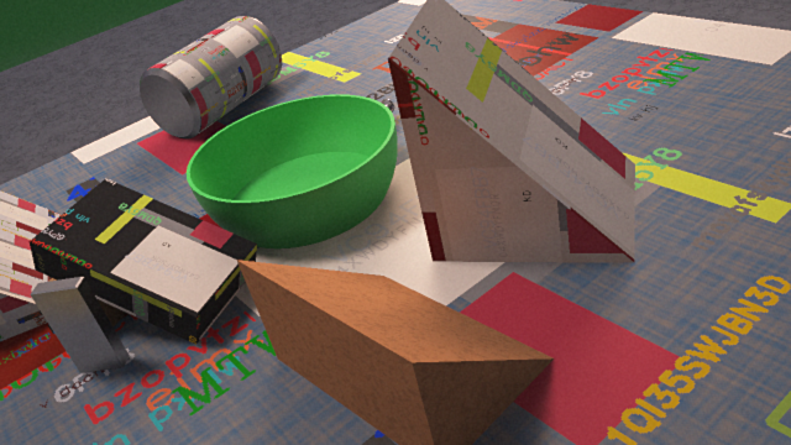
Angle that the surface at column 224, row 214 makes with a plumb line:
8 degrees
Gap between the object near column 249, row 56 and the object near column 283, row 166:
3.5 in
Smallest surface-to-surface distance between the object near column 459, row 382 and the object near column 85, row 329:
3.4 in
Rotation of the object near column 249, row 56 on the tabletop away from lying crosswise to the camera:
60 degrees
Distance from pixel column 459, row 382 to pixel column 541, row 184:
4.9 in
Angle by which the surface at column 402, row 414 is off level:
90 degrees
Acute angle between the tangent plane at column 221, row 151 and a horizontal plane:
82 degrees
